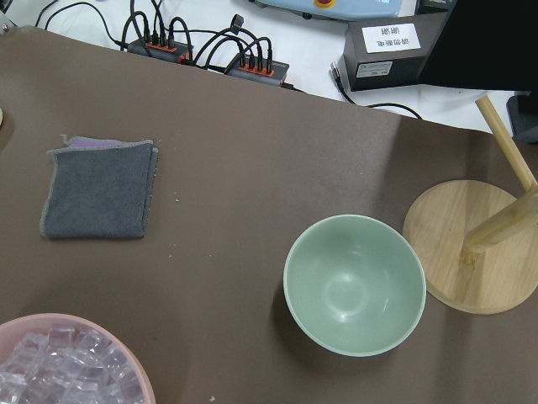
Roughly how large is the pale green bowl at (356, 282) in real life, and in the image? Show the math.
True size ≈ 13.4 cm
Edge pixels: (283, 285), (425, 285)
Size in pixels = 425 − 283 = 142 px
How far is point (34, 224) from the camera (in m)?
0.467
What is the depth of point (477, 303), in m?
0.402
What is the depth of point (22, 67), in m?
0.553
